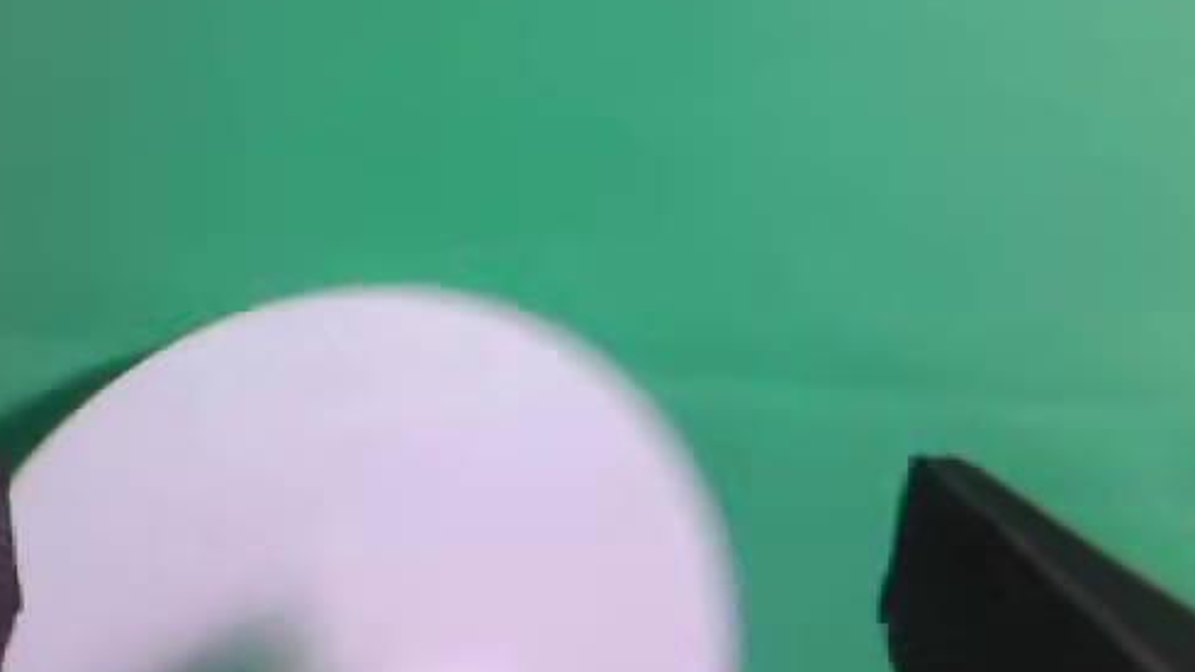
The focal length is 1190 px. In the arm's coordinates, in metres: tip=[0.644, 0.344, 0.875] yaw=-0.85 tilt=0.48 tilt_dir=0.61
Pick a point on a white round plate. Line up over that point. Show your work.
White round plate: at (405, 478)
Where the gripper would land: (435, 488)
Offset right in the picture ≈ -0.004 m
Offset up in the picture ≈ 0.001 m
Picture right, in the arm's axes = (cos(yaw), sin(yaw)) = (cos(-0.85), sin(-0.85)) = (0.660, -0.751)
Picture up, in the arm's axes = (-sin(yaw), cos(yaw)) = (0.751, 0.660)
Move = offset right × picture right + offset up × picture up = -0.004 × (0.660, -0.751) + 0.001 × (0.751, 0.660) = (-0.002, 0.004) m
Goal = tip + move = (0.644, 0.344) + (-0.002, 0.004) = (0.642, 0.348) m
Distance to move = √((-0.002)² + 0.004²) = 0.004 m
Lined up already (within 0.02 m)? 0.004 < 0.02, so yes
